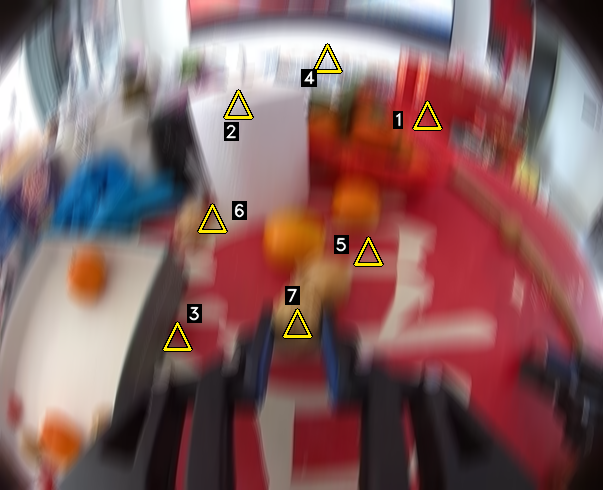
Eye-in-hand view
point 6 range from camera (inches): 7
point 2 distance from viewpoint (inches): 4
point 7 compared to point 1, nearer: point 7
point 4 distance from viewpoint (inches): 42
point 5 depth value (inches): 6
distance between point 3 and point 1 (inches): 56
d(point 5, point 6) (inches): 5
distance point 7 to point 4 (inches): 64
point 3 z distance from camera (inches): 5
